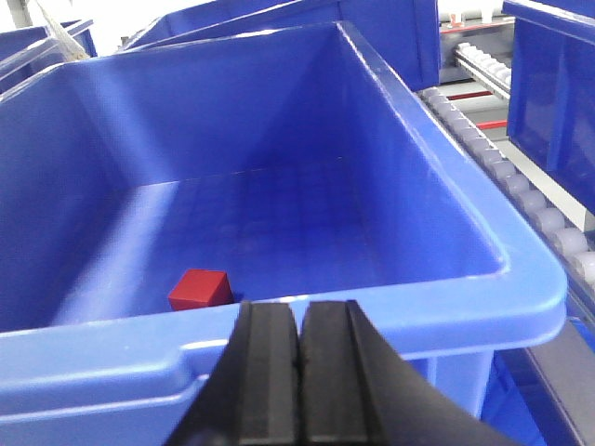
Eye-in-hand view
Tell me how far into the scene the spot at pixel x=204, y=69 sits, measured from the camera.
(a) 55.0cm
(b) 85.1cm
(a) 55.0cm
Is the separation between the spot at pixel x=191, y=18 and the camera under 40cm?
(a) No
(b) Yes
(a) No
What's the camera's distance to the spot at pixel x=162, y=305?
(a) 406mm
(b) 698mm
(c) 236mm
(a) 406mm
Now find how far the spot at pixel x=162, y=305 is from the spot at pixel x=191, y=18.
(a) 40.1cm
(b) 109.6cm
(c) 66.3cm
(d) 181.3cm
(c) 66.3cm
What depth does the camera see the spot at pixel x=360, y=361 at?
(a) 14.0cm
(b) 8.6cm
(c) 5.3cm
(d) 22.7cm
(b) 8.6cm
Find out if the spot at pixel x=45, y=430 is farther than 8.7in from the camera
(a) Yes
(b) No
(b) No
